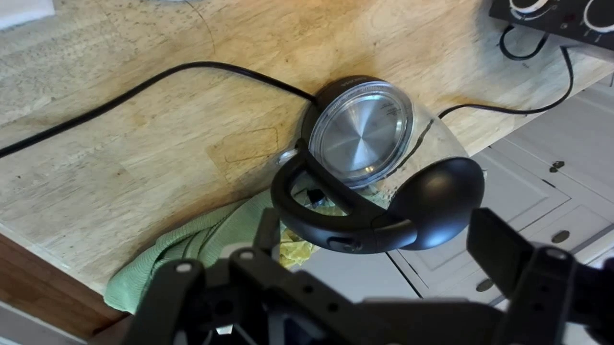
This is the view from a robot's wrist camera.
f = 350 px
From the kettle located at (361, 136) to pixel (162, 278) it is 370 mm.
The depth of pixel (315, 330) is 81 mm.
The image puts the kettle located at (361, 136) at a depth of 447 mm.
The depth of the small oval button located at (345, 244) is 321 mm.
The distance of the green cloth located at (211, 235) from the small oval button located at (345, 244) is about 221 mm.
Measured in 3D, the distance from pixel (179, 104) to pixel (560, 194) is 1692 mm.
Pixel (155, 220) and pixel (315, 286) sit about 435 mm from each other.
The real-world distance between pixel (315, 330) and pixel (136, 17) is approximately 356 mm.
